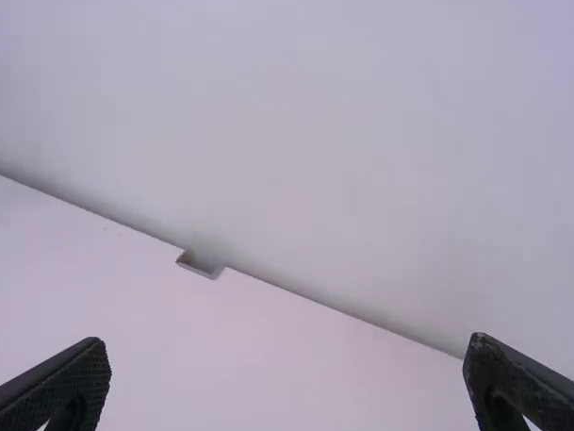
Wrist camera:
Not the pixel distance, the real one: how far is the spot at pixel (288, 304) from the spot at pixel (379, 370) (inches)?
5.4in
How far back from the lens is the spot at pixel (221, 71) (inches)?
15.6in
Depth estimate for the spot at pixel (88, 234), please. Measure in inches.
20.8in
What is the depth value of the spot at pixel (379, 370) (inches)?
16.9in
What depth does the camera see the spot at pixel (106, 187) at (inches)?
22.1in
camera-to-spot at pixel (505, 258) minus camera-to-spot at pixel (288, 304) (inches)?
-3.9in
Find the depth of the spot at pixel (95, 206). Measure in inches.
23.4in
